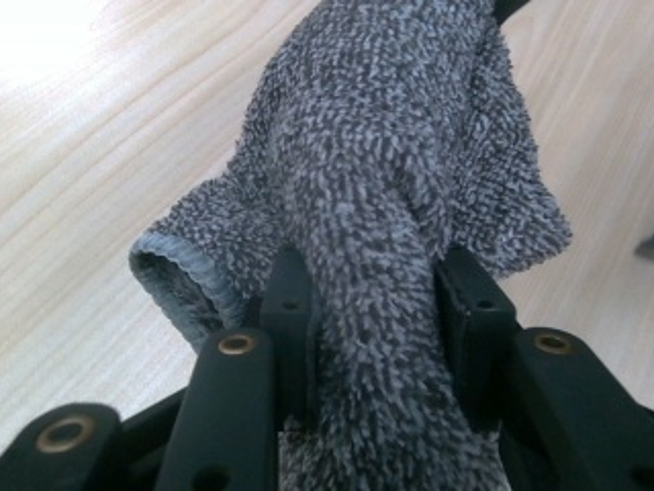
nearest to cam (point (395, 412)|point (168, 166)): point (395, 412)
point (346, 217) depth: 7.2 centimetres
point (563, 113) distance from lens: 26.5 centimetres
